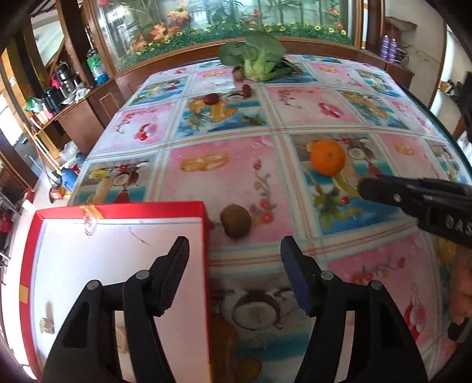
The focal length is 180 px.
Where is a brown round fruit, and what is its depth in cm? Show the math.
Location: (235, 218)
Opposite edges: (230, 204), (242, 236)
Span in pixels = sqrt((242 - 230)**2 + (236 - 204)**2) = 34 px
True span ~ 2.8 cm
Distance from the camera = focal length * true span / span in pixels = 180 * 2.8 / 34 = 14.8 cm
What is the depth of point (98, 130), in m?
1.036
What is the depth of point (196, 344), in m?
0.092
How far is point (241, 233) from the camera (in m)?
0.141
